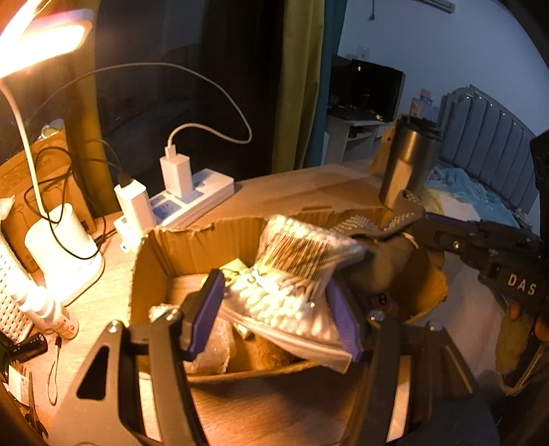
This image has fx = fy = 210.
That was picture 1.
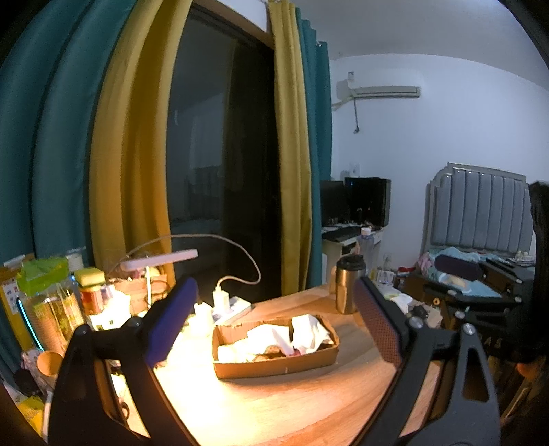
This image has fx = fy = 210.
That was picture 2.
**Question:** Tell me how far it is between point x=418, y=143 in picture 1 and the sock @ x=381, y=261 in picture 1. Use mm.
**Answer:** About 233 millimetres, straight-line.

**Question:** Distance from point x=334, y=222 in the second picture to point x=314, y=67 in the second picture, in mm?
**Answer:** 1406 millimetres or so.

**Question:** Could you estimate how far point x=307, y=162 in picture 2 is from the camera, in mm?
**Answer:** Depth: 1156 millimetres.

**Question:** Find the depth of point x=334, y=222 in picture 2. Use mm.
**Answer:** It's roughly 1828 millimetres from the lens.

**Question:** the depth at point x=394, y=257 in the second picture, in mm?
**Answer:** Maybe 1992 millimetres.

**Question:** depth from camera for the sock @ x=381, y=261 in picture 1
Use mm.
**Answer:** About 129 millimetres from the camera.

